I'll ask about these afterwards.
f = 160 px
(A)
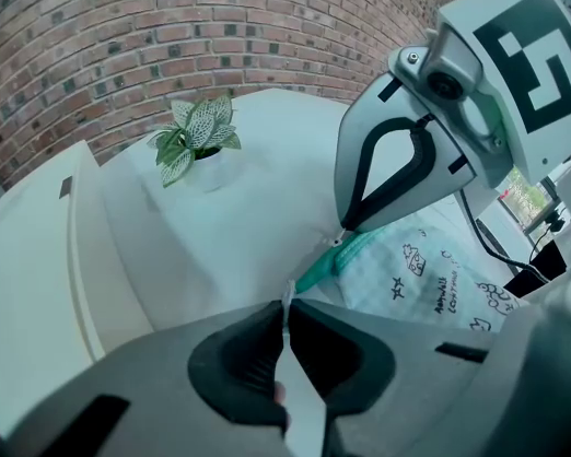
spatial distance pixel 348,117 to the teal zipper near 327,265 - 10.2 cm
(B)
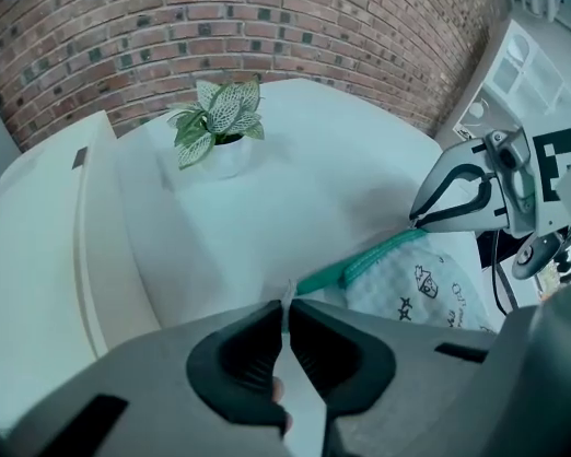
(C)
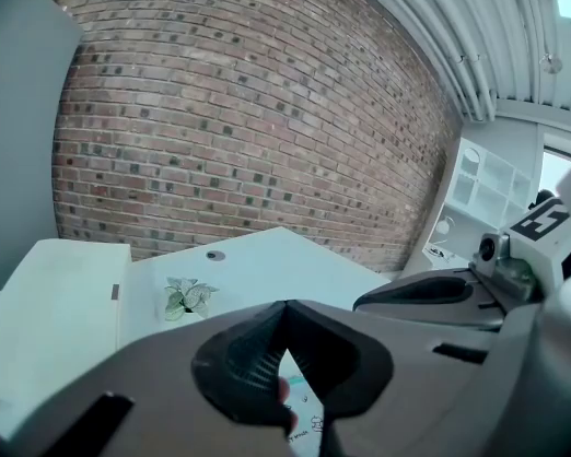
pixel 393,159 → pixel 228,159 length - 117.8 cm
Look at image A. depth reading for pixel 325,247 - 14.5 cm
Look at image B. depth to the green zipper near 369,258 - 12.0 cm
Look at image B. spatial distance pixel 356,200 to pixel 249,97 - 14.8 cm
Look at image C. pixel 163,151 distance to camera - 56.8 cm
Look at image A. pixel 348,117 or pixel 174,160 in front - pixel 348,117
